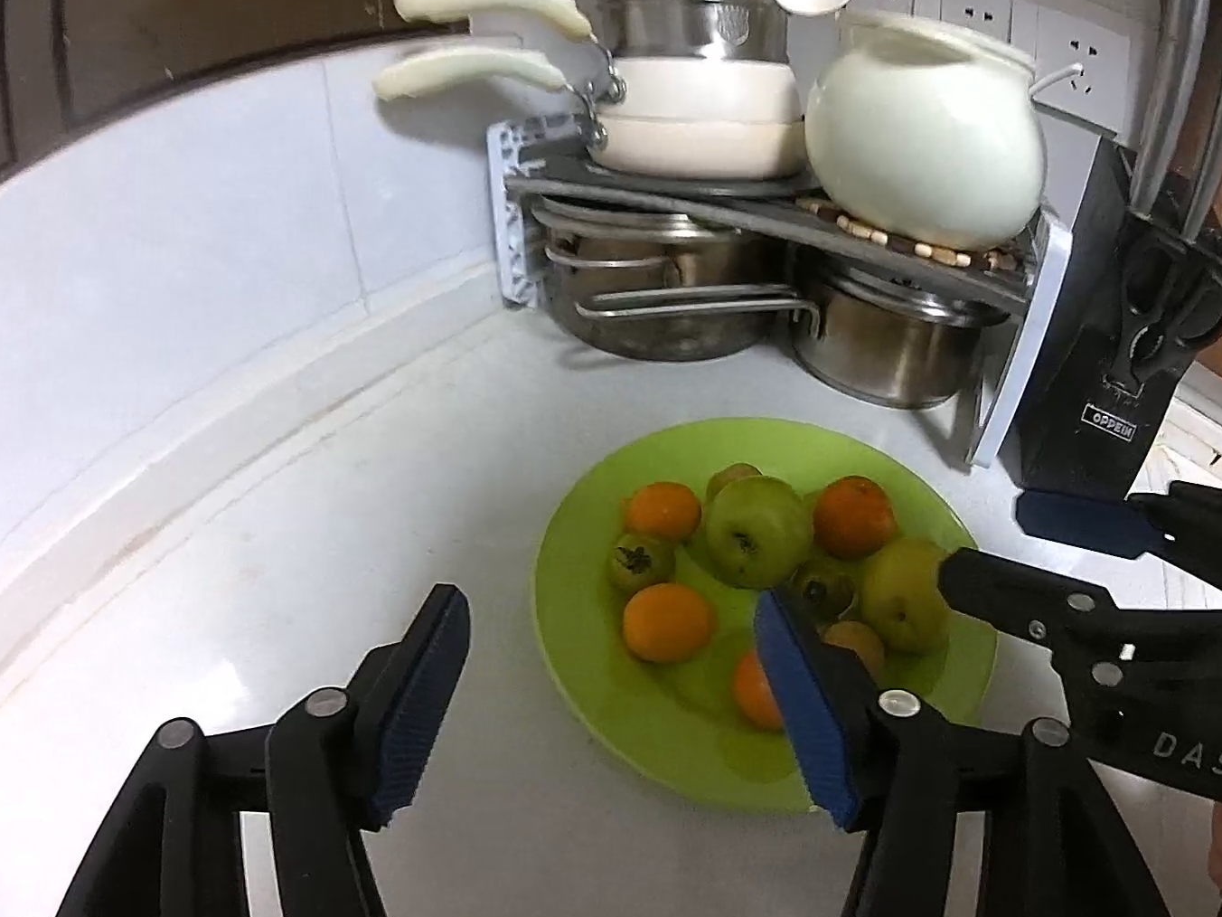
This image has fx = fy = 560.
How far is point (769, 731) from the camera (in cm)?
19.1
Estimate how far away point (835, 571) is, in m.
0.23
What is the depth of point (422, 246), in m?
0.41
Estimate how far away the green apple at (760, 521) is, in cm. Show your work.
Physical span ≈ 5.1 cm
Edges: (739, 588), (774, 478)
Apparent span = sqrt((774 - 739)^2 + (588 - 478)^2) = 115 px
Distance from the camera = focal length * physical span / apparent span = 560 * 5.1 / 115 = 24.8 cm
